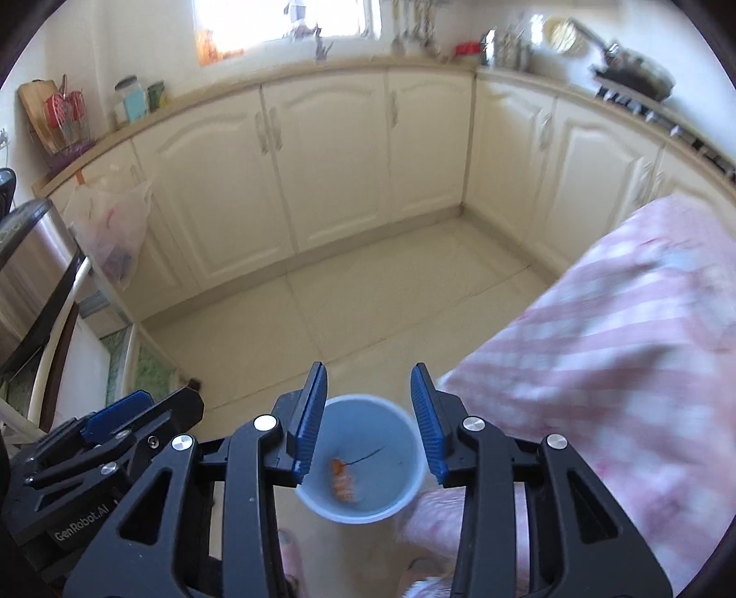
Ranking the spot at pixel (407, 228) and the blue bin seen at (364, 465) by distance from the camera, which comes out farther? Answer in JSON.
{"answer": "spot at pixel (407, 228)"}
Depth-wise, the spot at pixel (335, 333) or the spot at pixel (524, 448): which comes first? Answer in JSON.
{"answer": "spot at pixel (524, 448)"}
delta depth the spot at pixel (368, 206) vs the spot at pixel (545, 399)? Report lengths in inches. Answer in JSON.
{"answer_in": 38.0}
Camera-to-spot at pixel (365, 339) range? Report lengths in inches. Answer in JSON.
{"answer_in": 36.9}
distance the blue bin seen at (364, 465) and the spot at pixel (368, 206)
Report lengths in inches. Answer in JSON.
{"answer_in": 37.3}
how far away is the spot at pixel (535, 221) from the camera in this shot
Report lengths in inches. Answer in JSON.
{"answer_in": 39.0}
